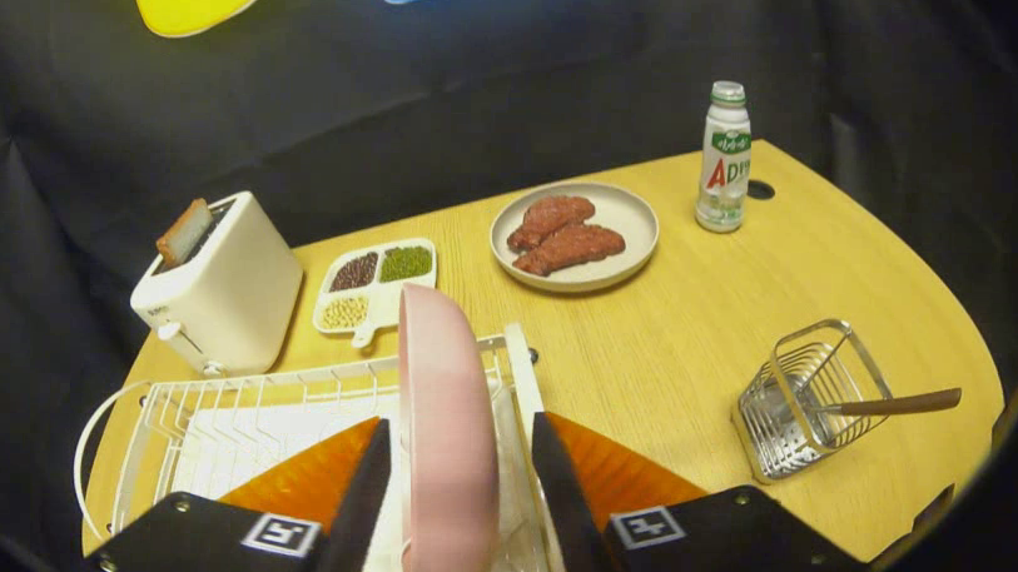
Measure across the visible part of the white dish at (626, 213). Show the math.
Real size ~ 20.7 cm
Edge pixels: (490, 237), (658, 237)
Apparent size = 658 - 490 = 168 px
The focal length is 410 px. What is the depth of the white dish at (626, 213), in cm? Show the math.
Distance = focal length * real size / apparent size = 410 * 20.7 / 168 = 50.5 cm
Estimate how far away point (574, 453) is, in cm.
10.7
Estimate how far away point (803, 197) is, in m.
0.433
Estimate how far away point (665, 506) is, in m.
0.066
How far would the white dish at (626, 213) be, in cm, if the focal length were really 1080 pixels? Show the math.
Distance = focal length * real size / apparent size = 1080 * 20.7 / 168 = 133.1 cm
